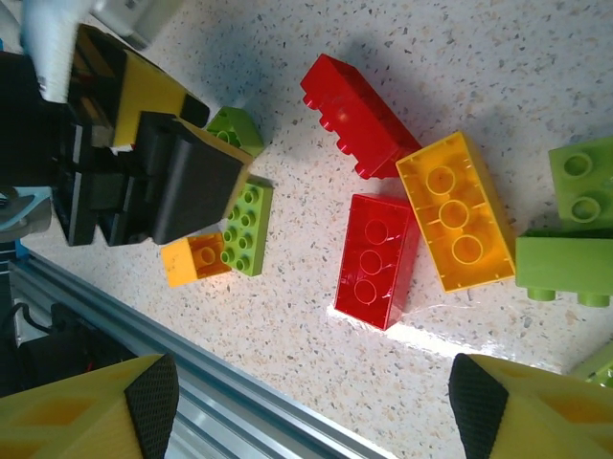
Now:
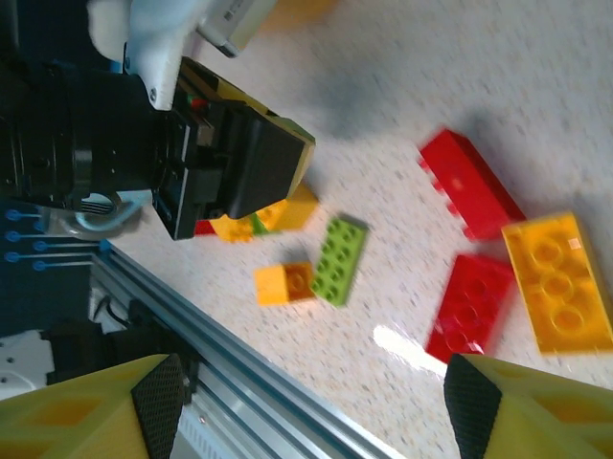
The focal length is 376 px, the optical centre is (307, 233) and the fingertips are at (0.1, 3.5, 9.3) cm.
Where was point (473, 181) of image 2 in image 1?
[359, 113]
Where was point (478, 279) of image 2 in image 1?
[378, 221]
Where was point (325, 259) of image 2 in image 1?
[231, 226]
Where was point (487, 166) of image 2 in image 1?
[376, 96]
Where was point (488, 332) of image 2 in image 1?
[394, 276]
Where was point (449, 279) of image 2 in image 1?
[349, 225]
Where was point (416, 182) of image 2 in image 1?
[311, 126]
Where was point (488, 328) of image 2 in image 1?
[393, 272]
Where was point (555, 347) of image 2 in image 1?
[458, 280]
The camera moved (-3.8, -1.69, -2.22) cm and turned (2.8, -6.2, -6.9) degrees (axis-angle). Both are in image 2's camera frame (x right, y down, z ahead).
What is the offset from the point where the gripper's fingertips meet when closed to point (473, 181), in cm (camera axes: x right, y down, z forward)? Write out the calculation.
In image 1: (359, 113)
Lens distortion: small
Without the rotation = (359, 113) rotated by (-2.8, 6.2, 6.9) degrees = (413, 140)
Disparity in x = 413 - 473 = -60 px
Pixels from centre = 413 - 307 = 106 px
Depth = (focal length × move right - pixels from centre × move ahead) / disparity = (376 × (-3.8) - 106 × (-2.22)) / (-60) = (-1428.8 - (-235.32)) / (-60) = -1193.48 / (-60) = 19.9 cm
Right of the camera = (x - centre x) × depth / focal length = (473 - 307) × 19.9 / 376 = 8.8 cm
Down from the camera = (y - centre y) × depth / focal length = (181 - 233) × 19.9 / 376 = -2.8 cm
From the fingertips = (right, down, depth) - fingertips = (8.8, -2.8, 19.9) - (0.1, 3.5, 9.3) = (8.7, -6.3, 10.6) cm
Between the fingers? no
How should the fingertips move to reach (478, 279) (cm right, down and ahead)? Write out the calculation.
In image 1: (378, 221)
Lens distortion: small
Without the rotation = (378, 221) rotated by (-2.8, 6.2, 6.9) degrees = (421, 251)
Disparity in x = 421 - 478 = -57 px
Pixels from centre = 421 - 307 = 114 px
Depth = (focal length × move right - pixels from centre × move ahead) / disparity = (376 × (-3.8) - 114 × (-2.22)) / (-57) = (-1428.8 - (-253.08)) / (-57) = -1175.72 / (-57) = 20.6 cm
Right of the camera = (x - centre x) × depth / focal length = (478 - 307) × 20.6 / 376 = 9.4 cm
Down from the camera = (y - centre y) × depth / focal length = (279 - 233) × 20.6 / 376 = 2.5 cm
From the fingertips = (right, down, depth) - fingertips = (9.4, 2.5, 20.6) - (0.1, 3.5, 9.3) = (9.3, -1.0, 11.3) cm
Between the fingers? no
